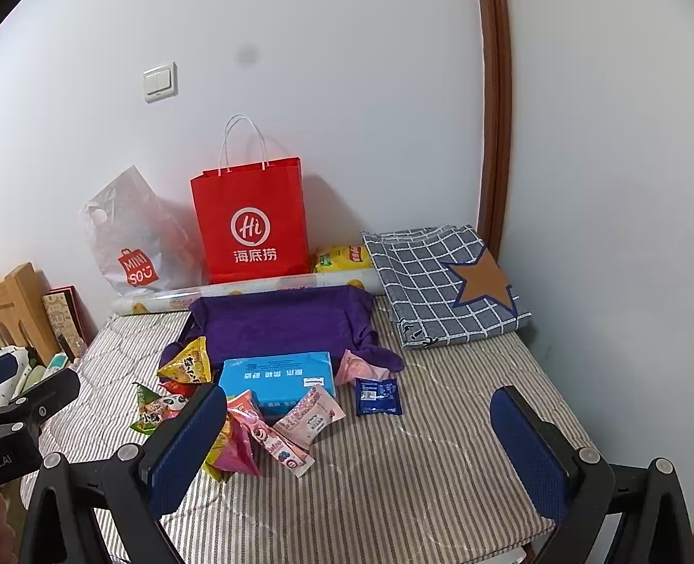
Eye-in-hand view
[request] please estimate depth for the point at <461, 341>
[reply] roughly 20 in
[request] What's the range from the camera to the point at <523, 283>?
[reply] roughly 26 in
[request] Estimate how far from the lens the point at <131, 99> is.
[reply] roughly 21 in
[request] Depth ordering question: the point at <522, 260> in front of the point at <146, 212> relative to the camera? Write 1 for yes and 0 for no.
[reply] 0
[request] How far away from the viewer does the point at <609, 251> sit?
[reply] roughly 15 in
